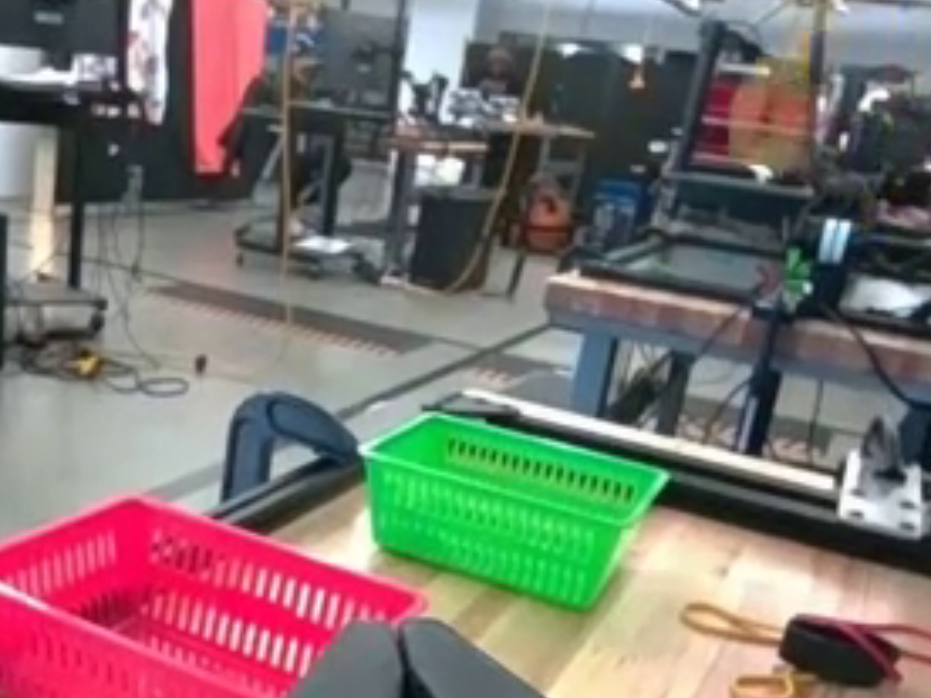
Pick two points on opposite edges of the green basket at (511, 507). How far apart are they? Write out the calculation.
Physical span ≈ 14.0 cm
Edges: (370, 471), (627, 541)
Apparent span = √((627 - 370)² + (541 - 471)²) = 266 px
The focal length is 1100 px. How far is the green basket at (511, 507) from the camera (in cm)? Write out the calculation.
Depth = focal length · physical span / apparent span = 1100 · 14.0 / 266 = 57.9 cm
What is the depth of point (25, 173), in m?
4.976
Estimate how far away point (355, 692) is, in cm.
8.7
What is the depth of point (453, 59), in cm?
512.6
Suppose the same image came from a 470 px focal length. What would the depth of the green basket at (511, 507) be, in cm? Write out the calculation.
Depth = focal length · physical span / apparent span = 470 · 14.0 / 266 = 24.7 cm
